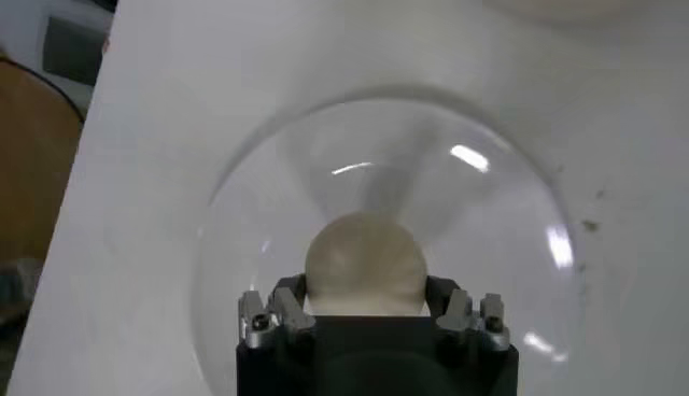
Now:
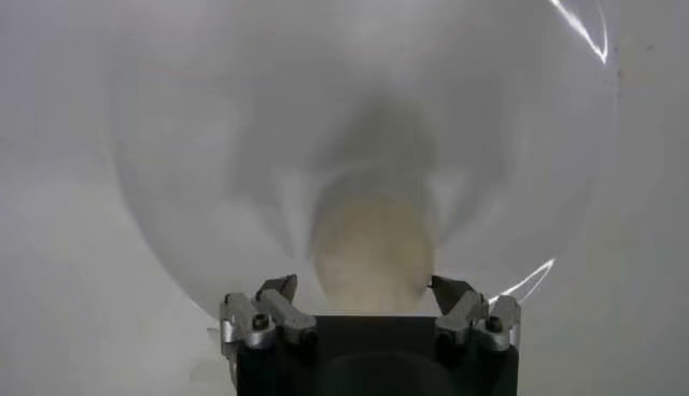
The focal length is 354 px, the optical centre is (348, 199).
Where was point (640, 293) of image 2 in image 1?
out of view
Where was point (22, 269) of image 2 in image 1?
[89, 326]
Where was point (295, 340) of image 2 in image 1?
on the gripper
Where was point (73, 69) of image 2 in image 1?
[175, 200]
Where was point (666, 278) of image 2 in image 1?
out of view
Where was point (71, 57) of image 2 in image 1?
[177, 193]
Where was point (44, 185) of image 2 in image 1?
[127, 272]
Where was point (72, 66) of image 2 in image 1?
[175, 198]
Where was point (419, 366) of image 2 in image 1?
on the gripper
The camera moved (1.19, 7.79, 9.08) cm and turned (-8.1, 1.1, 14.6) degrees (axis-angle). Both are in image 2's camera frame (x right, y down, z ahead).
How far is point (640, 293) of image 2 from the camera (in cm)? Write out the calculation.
In image 1: out of view, so can't triangulate
Estimated depth ≈ 28.0 cm
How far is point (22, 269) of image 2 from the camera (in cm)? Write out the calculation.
In image 1: (89, 326)
Lens distortion: small
Without the rotation = (89, 326) rotated by (8.1, -1.1, -14.6) degrees = (125, 332)
Parallax in x = 125 − 22 = 103 px
Pixels from centre = 125 − 348 = -223 px
Depth = (focal length × move right − pixels from centre × move ahead) / parallax = (354 × 1.19 − (-223) × 9.08) / 103 = (421.26 − (-2024.84)) / 103 = 2446.1 / 103 = 23.7 cm
